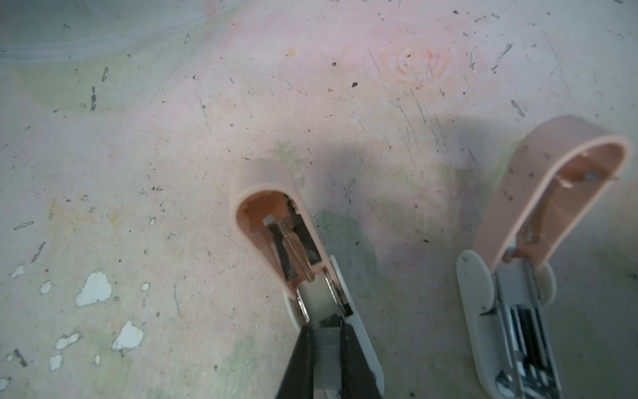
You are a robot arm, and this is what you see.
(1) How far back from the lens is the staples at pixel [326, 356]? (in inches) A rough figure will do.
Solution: 3
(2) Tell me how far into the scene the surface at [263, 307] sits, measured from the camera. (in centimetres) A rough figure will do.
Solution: 12
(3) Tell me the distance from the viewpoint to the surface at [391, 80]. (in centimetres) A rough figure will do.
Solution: 15
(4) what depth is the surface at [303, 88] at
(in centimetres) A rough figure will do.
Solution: 15
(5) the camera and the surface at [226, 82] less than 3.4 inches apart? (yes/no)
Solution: No.
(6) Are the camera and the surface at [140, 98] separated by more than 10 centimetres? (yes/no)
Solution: Yes.
